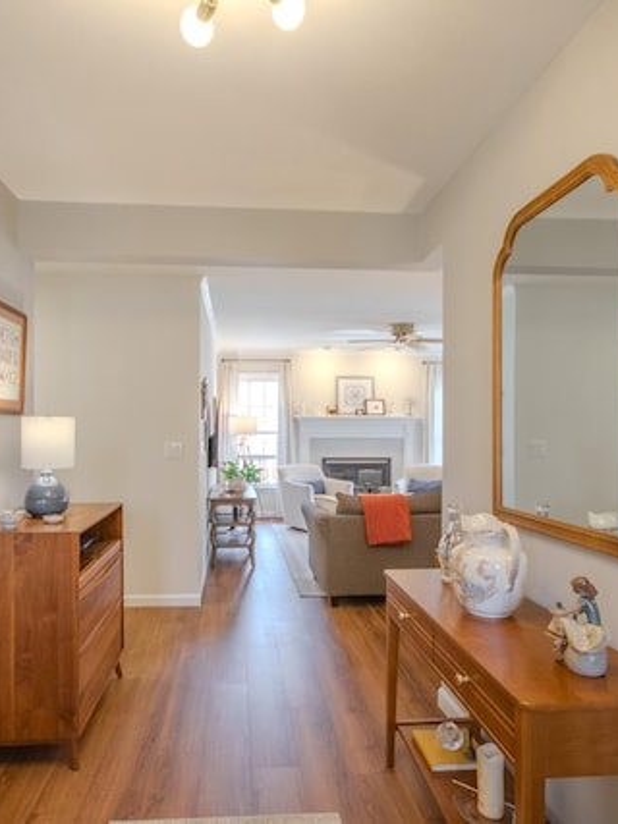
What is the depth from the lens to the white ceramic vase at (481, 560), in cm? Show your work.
Opposite edges: (486, 513), (486, 619)
Real span parallel to the image plane ≈ 31.3 cm
Apparent span = 619 − 513 = 106 px
Focal length ≈ 530 px
Depth = focal length × real span / apparent span = 530 × 31.3 / 106 = 156.5 cm
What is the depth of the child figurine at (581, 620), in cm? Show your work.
Opposite edges: (574, 577), (595, 677)
Real span parallel to the image plane ≈ 24.3 cm
Apparent span = √((595 − 574)² + (677 − 577)²) = 102 px
Depth = focal length × real span / apparent span = 530 × 24.3 / 102 = 126.3 cm
